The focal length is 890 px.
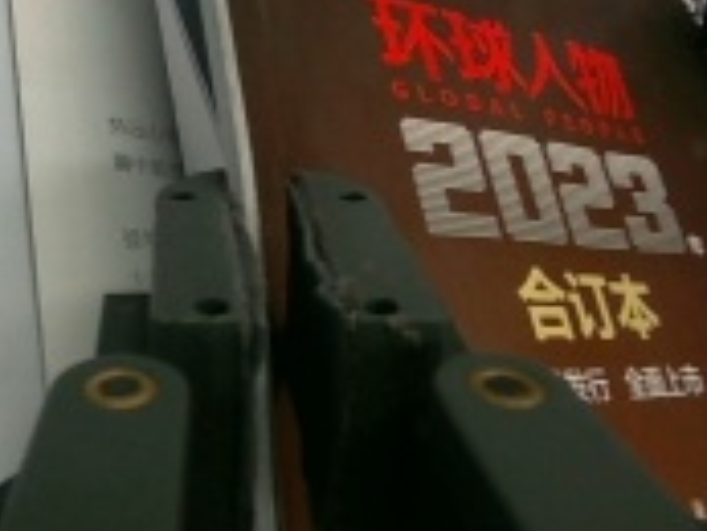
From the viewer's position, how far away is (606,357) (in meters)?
0.175

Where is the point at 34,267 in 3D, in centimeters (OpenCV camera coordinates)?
(-4.1, 0.0, 10.9)

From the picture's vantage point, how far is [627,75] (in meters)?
0.220

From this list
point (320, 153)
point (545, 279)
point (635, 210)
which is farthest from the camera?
point (635, 210)

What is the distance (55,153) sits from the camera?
0.116 metres

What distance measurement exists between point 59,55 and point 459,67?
0.084 metres

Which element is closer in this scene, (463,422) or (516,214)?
(463,422)

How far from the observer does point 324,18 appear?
0.506 feet

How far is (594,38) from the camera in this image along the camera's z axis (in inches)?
8.55

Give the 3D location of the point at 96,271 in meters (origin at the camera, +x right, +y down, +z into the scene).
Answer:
(-0.034, 0.001, 0.114)

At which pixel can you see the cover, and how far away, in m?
[529, 230], 0.173 m

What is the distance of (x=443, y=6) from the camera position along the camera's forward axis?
182 millimetres

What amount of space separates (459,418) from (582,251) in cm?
11.8

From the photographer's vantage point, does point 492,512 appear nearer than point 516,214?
Yes

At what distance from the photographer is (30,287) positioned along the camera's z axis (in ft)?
0.352

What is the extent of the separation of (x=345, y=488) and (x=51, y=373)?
43 mm

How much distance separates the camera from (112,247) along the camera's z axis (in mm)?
116

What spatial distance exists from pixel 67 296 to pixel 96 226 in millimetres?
11
